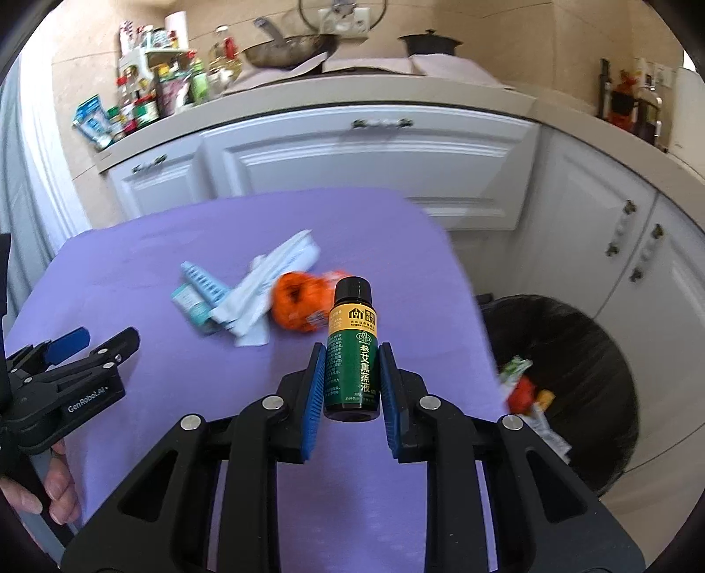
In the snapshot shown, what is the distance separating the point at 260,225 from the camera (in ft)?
1.039

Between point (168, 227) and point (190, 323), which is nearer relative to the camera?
point (190, 323)

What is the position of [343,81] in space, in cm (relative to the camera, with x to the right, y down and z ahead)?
(-1.8, -41.2, 43.6)

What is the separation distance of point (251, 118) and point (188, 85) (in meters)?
0.421

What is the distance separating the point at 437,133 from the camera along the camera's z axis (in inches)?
19.36

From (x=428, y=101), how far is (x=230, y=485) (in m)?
0.632

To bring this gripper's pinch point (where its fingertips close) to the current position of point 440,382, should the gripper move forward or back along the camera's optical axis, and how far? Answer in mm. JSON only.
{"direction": "forward", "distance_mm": 26}

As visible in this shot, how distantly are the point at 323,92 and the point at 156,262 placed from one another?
0.446 metres

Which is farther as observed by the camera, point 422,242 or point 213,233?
point 213,233

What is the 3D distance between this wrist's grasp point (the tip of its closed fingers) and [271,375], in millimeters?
72

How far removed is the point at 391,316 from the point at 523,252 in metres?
0.672

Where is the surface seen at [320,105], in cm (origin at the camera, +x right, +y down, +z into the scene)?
(-6.6, -37.1, 47.0)

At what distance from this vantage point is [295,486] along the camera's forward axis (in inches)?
4.46

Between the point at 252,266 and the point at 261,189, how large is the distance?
1.304ft

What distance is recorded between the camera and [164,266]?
271mm

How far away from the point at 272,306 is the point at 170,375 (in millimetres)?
101

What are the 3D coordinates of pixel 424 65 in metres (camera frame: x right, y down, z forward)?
(0.170, -0.523, 0.470)

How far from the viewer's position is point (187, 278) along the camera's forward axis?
248mm

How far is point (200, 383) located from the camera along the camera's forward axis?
0.162 metres

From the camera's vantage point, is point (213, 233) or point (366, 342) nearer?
point (366, 342)

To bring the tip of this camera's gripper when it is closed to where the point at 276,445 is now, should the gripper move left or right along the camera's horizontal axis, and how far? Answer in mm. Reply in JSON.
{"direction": "left", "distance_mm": 22}

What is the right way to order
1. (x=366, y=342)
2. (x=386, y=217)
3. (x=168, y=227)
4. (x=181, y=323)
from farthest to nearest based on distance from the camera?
(x=168, y=227) > (x=386, y=217) > (x=181, y=323) > (x=366, y=342)

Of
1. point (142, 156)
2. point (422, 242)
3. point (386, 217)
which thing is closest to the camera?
point (422, 242)

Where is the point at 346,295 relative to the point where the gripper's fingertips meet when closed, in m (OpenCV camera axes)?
(-0.004, -0.032, 0.002)

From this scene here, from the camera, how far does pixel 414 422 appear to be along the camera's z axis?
0.072 m

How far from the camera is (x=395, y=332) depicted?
188 mm

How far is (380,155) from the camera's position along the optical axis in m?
0.526
